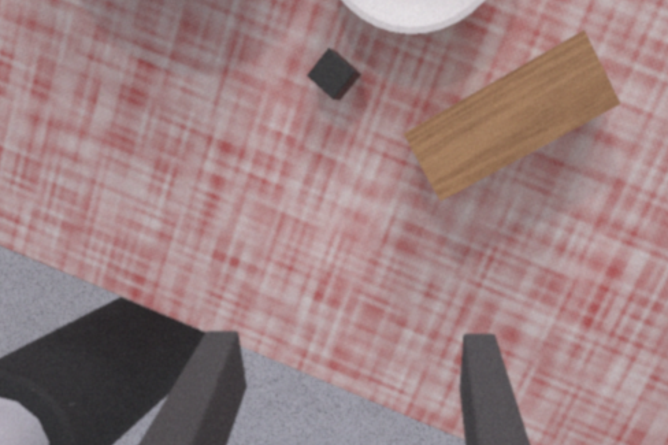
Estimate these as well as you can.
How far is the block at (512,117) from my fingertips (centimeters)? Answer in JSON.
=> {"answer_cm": 18.1}
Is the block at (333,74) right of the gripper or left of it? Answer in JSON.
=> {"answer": "left"}
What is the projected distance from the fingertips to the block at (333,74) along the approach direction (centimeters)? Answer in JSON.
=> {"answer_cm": 20.4}
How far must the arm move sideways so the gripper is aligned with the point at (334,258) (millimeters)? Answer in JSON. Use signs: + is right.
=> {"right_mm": -30}
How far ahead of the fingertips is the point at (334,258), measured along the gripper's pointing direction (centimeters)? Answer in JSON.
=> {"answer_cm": 19.3}
